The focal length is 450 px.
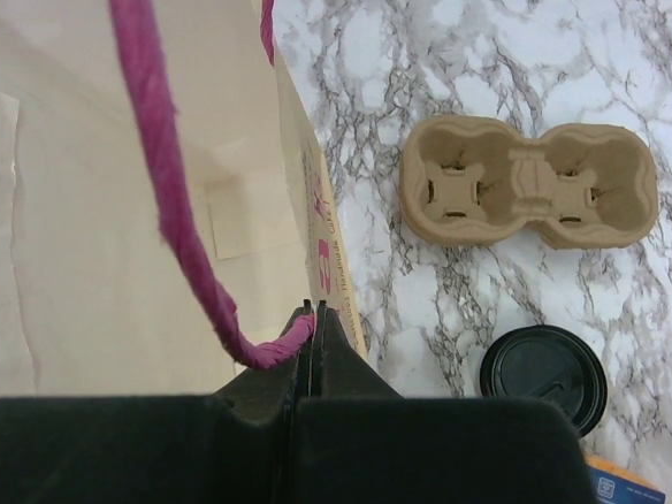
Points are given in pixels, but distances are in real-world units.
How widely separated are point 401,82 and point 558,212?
0.639 ft

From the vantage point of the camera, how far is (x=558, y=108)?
0.455 metres

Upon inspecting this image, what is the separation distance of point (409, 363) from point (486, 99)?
270mm

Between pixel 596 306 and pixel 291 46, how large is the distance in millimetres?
386

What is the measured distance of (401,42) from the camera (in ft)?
1.504

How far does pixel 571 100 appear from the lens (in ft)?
1.502

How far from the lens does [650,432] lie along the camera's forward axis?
0.399m

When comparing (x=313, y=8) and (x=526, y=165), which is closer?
(x=526, y=165)

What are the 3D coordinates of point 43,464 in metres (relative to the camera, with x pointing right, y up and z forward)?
(-0.020, -0.015, 0.031)

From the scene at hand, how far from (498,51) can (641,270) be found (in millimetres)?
259

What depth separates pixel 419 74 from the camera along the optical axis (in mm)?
453

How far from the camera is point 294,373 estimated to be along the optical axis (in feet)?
0.297

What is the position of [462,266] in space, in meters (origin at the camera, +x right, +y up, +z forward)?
(0.116, -0.013, 0.418)

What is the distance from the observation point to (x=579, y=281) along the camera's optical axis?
1.385 feet

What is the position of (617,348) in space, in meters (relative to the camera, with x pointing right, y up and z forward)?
(0.260, -0.089, 0.412)

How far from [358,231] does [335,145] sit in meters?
0.087

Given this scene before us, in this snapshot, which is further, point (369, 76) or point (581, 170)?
point (369, 76)

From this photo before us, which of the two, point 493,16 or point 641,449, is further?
point 493,16

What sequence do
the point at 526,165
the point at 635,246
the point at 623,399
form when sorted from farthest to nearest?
the point at 635,246 > the point at 623,399 > the point at 526,165

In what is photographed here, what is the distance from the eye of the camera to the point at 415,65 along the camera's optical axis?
17.90 inches

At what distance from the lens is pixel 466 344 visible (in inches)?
15.92

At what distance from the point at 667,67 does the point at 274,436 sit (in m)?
0.592

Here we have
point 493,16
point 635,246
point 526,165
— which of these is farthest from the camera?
point 493,16
